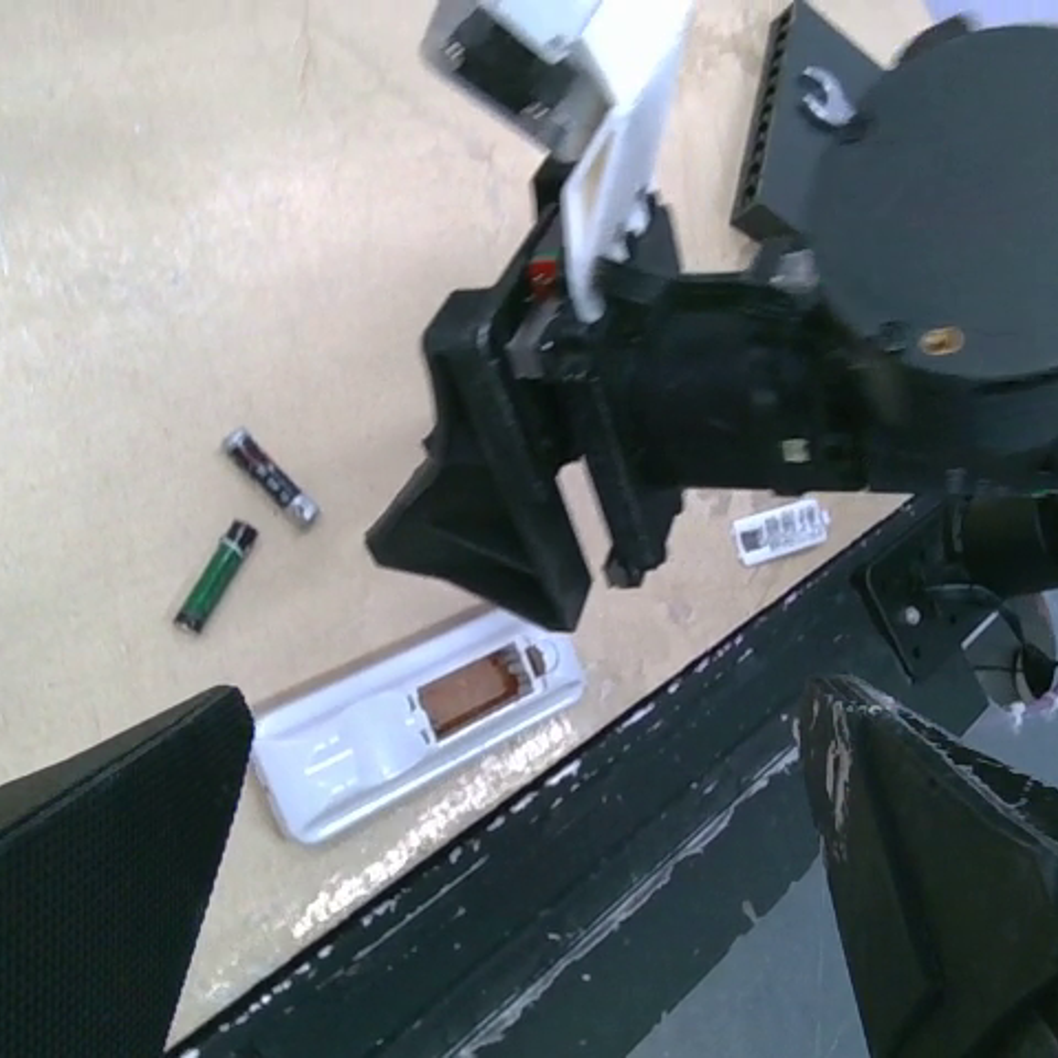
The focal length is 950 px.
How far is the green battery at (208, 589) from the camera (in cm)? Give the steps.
Physical size ≈ 4.1 cm
Edges: (186, 628), (247, 526)
Size in the image = √((247 − 186)² + (628 − 526)²) = 119 px
Distance = focal length × physical size ÷ size in the image = 950 × 4.1 ÷ 119 = 32.7 cm
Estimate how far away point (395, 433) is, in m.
0.39
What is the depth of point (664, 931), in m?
0.40
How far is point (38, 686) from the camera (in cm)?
30.3
